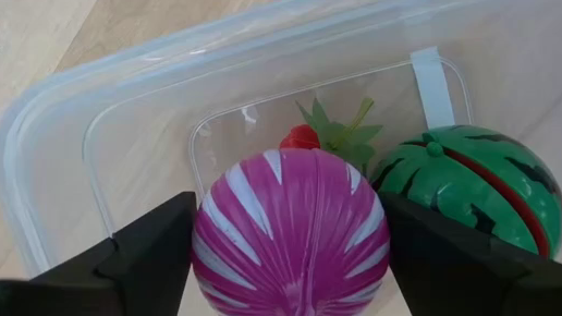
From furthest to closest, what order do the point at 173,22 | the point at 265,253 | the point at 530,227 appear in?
the point at 173,22 > the point at 530,227 > the point at 265,253

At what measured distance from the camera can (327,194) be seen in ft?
0.288

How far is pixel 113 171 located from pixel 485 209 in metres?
0.153

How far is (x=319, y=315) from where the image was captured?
3.47 inches

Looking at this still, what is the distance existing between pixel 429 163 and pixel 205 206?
0.243ft

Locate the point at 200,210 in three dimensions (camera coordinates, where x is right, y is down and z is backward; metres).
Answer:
(-0.021, 0.014, -0.093)

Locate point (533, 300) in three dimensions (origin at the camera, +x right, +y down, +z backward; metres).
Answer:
(0.038, 0.022, -0.056)

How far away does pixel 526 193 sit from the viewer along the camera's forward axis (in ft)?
0.366

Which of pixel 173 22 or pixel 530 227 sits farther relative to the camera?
pixel 173 22

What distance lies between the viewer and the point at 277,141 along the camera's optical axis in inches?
6.43

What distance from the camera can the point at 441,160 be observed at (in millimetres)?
118

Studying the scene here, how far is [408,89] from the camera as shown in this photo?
0.159 meters

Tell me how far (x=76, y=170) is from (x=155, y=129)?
45 mm

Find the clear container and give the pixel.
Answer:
[49, 157]

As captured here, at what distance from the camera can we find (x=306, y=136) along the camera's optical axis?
0.156 metres

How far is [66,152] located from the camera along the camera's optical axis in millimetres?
163

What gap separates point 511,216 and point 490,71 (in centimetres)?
7.7

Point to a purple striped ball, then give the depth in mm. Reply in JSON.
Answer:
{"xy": [290, 243], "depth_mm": 85}

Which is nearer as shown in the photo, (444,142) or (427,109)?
(444,142)

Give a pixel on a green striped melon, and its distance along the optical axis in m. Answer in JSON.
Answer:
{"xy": [480, 185], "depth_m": 0.112}
